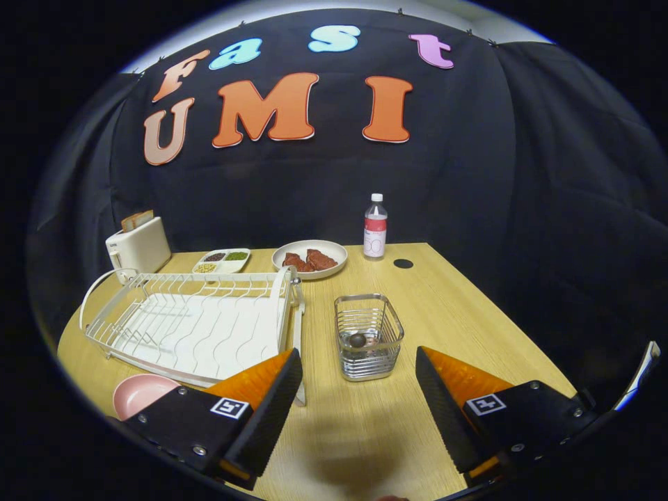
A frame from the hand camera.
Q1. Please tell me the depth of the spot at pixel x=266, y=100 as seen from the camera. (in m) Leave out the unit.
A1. 0.536

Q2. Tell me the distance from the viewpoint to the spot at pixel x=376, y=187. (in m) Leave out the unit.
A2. 0.694

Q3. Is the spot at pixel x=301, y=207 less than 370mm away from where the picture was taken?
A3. No

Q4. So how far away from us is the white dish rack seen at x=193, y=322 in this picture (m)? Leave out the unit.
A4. 0.346

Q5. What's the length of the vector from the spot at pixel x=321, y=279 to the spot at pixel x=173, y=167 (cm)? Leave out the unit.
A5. 71.3

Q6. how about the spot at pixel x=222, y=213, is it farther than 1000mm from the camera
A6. No

